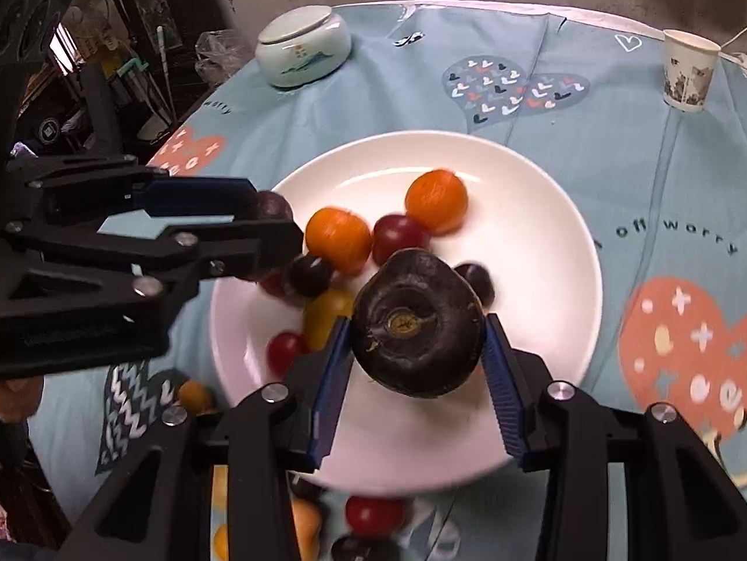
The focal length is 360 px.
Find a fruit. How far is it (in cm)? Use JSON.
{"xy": [419, 322], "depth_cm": 10.7}
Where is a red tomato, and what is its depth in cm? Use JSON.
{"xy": [373, 519], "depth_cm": 13.8}
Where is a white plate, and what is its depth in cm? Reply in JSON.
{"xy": [396, 443], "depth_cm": 17.5}
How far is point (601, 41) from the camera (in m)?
0.395
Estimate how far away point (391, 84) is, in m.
0.390
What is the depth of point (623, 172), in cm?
26.8
